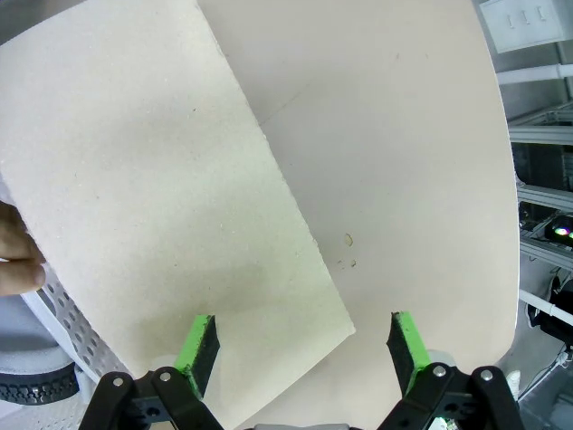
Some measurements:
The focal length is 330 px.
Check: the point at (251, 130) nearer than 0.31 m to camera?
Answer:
yes
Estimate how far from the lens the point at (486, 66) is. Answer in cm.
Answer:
about 27.0 cm
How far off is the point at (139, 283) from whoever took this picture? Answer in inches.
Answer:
about 5.2 in
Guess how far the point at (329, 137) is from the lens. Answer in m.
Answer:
about 0.245 m
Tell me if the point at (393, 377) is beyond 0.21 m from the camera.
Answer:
yes
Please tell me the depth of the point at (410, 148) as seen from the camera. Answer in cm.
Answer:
about 26.4 cm
